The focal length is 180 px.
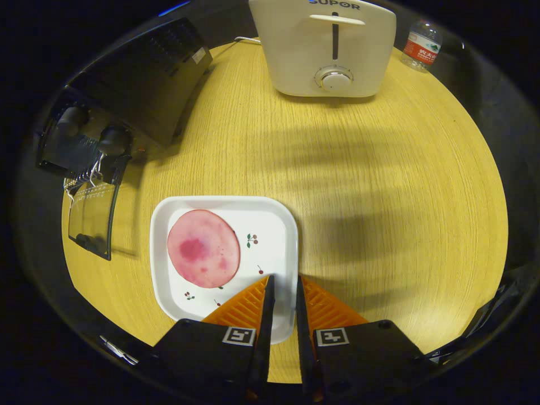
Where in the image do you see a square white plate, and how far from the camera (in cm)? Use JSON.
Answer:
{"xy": [274, 225], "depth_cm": 15.4}

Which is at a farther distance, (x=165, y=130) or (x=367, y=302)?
(x=165, y=130)

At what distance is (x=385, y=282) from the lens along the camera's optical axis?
0.390 ft

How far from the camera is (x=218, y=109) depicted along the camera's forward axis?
206 millimetres

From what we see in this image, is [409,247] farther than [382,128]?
No

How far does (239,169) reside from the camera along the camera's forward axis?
0.175 metres

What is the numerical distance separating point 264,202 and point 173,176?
0.408 feet

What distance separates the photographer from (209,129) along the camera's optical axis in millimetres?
200

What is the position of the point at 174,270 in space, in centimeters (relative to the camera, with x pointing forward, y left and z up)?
(16.6, 10.5, -8.1)

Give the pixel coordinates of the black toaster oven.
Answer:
(144, 84)

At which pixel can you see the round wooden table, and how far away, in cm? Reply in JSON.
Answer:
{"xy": [403, 197], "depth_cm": 13.2}

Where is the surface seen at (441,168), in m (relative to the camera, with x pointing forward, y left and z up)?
(0.125, -0.174, 0.044)

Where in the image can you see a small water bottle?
[421,46]

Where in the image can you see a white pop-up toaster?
[327, 48]

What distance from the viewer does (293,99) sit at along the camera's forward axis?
0.600ft

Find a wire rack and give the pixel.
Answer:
(85, 175)

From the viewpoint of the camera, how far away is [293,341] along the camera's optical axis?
0.409ft

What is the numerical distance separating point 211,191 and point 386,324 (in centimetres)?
18.3

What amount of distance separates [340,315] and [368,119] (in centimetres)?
20.2

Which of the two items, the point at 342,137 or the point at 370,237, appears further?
the point at 342,137

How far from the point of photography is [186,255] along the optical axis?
16.2 cm

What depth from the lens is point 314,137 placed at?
0.165m

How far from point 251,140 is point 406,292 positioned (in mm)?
227
